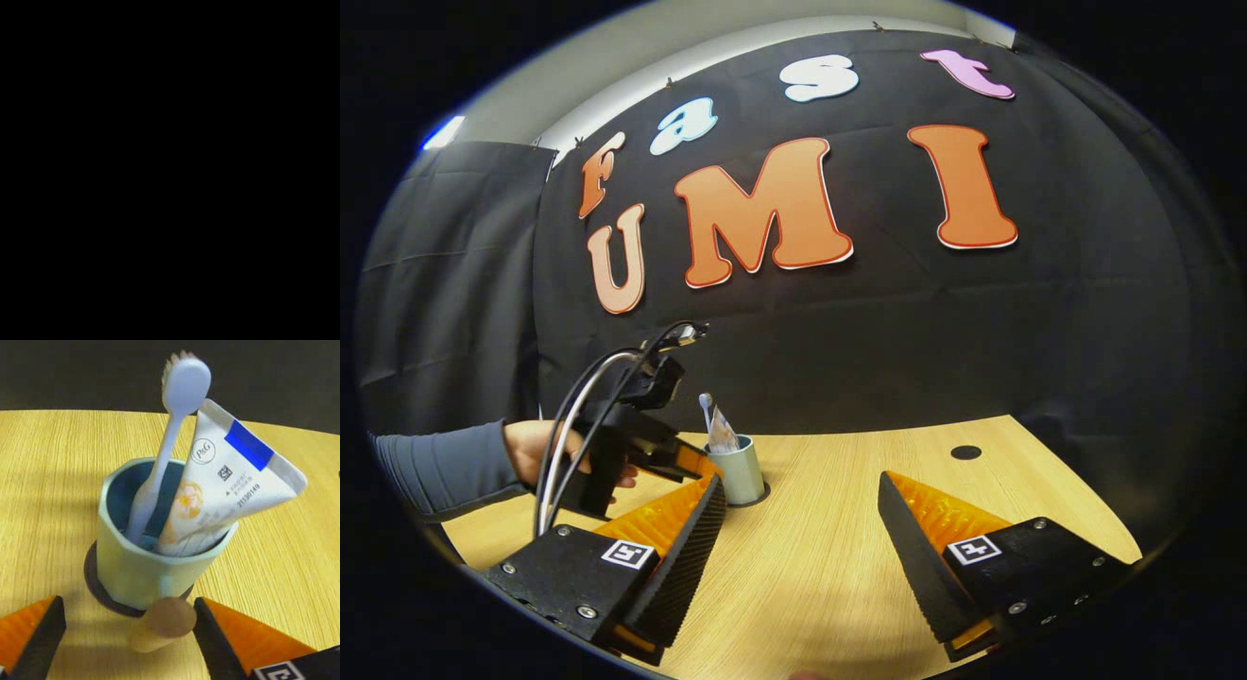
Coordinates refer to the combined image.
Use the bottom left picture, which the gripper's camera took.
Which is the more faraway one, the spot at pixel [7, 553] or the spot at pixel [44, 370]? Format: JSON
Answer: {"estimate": "spot at pixel [44, 370]"}
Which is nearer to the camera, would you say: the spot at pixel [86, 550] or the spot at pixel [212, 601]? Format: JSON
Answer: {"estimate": "spot at pixel [212, 601]"}
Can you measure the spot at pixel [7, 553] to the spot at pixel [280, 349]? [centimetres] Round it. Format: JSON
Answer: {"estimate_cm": 40}
